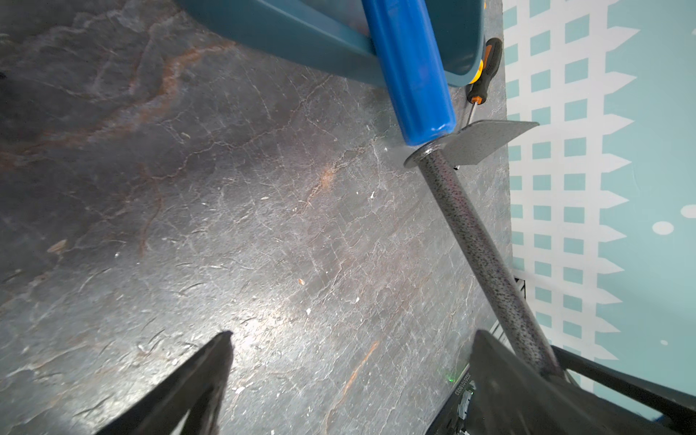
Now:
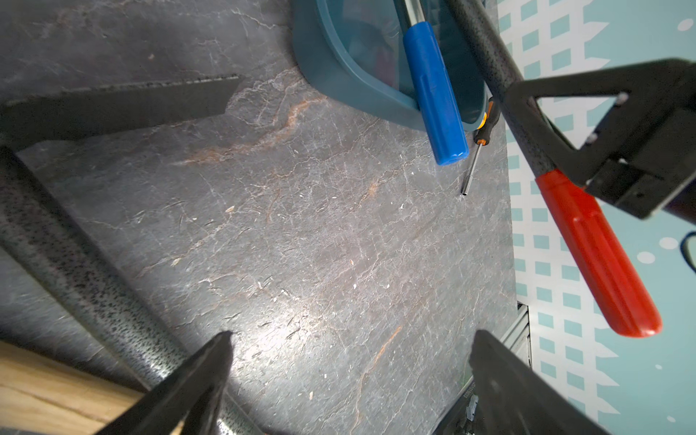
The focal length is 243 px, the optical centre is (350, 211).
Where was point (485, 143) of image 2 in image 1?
[481, 101]
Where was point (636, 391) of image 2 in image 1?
[636, 365]
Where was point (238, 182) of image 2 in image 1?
[68, 199]
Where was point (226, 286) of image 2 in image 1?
[73, 368]
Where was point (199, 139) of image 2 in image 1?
out of view
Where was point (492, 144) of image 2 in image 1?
[489, 102]
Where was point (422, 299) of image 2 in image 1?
[403, 304]
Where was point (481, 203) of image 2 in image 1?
[475, 177]
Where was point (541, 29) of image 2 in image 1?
out of view
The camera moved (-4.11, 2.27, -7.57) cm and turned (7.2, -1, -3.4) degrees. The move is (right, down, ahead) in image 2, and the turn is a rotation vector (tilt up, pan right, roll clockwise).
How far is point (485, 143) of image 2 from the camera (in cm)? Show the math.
Same point in image 1: (481, 101)
Lens distortion: small, but non-square pixels can throw off triangulation
Depth by eye ≈ 43.8 cm
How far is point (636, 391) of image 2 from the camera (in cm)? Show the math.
Same point in image 1: (636, 365)
Lens distortion: small, but non-square pixels can throw off triangulation
Depth by eye ≈ 48.8 cm
